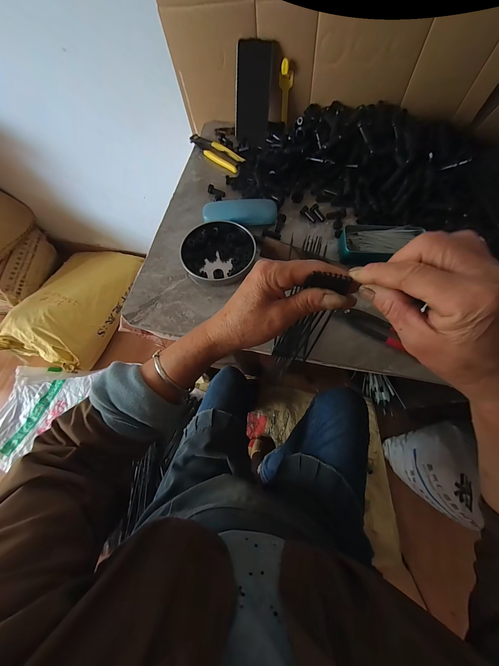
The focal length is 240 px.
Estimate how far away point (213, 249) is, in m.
0.454
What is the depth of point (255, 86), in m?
0.558
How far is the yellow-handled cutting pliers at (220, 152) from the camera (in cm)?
59.0
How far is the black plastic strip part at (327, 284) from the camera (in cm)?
20.9
